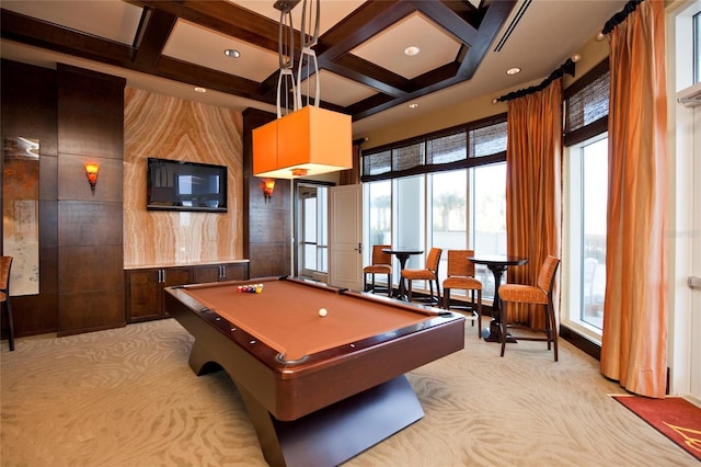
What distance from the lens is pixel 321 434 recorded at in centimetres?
185

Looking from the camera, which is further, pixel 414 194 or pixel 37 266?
pixel 414 194

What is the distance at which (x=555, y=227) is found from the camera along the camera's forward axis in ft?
12.8

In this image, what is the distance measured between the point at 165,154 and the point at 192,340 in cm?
278

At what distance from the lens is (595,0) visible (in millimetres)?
2764

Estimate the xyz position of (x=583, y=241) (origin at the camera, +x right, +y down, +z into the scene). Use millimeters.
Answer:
(2748, 97, 3947)

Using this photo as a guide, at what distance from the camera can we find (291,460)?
1714 mm

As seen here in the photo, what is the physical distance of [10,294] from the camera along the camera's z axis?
12.8 ft

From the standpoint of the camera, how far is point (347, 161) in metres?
2.46

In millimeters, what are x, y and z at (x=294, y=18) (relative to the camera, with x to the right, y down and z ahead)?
(-538, -2052, 3188)

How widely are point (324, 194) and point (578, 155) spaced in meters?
5.51

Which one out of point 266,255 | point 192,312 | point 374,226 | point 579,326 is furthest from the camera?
point 374,226

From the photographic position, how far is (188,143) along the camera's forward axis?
5.12 meters

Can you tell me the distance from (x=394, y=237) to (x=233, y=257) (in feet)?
9.63

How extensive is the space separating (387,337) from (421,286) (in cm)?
433

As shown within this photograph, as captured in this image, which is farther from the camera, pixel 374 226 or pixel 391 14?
pixel 374 226

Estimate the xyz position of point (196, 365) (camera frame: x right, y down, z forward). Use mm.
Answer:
(-1370, 1175, 2977)

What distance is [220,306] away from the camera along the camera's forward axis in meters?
2.61

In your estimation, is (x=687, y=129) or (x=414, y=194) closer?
(x=687, y=129)

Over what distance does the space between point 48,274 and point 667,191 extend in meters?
6.32

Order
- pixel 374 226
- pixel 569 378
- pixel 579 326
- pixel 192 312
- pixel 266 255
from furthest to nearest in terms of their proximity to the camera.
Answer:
pixel 374 226
pixel 266 255
pixel 579 326
pixel 569 378
pixel 192 312

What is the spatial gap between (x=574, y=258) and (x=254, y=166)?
3738 millimetres

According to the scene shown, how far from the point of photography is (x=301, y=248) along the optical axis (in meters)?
8.59
